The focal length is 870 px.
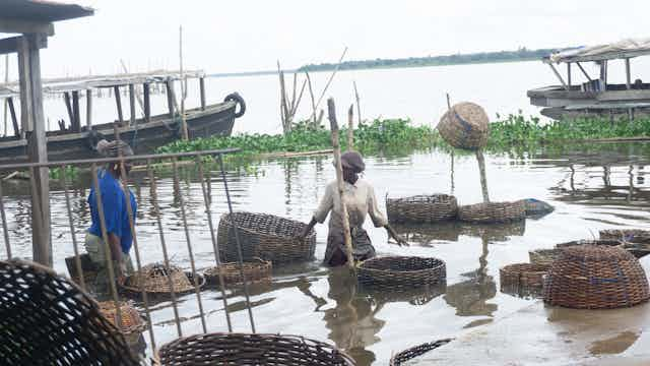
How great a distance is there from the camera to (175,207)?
548 inches

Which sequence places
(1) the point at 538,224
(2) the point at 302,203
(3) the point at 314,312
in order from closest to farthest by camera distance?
1. (3) the point at 314,312
2. (1) the point at 538,224
3. (2) the point at 302,203

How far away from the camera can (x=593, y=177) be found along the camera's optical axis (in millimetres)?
15133

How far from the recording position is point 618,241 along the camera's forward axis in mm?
8219

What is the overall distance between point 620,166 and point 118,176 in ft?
37.8

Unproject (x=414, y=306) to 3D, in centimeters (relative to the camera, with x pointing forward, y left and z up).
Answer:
(746, -77, -106)

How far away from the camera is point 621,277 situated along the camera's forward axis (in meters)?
6.00

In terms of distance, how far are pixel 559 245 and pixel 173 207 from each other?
284 inches

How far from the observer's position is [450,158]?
19969 millimetres

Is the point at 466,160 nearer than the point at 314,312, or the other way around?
the point at 314,312

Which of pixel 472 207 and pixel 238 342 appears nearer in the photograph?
pixel 238 342

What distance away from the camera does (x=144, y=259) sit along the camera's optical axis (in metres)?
10.0

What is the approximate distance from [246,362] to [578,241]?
506 centimetres

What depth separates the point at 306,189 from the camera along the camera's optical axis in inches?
607

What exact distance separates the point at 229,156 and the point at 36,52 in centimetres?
1379

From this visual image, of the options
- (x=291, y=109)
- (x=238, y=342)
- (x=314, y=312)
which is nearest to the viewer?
(x=238, y=342)

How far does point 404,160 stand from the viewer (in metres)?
19.9

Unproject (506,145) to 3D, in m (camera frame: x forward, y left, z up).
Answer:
(21.70, -4.51, 0.92)

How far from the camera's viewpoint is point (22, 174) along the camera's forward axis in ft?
48.4

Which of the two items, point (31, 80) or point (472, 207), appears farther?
point (472, 207)

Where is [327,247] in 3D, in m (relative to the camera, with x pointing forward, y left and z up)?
(8.95, -0.03, -0.66)

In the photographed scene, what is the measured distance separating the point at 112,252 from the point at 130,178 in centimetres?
1089

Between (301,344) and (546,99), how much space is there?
2610 cm
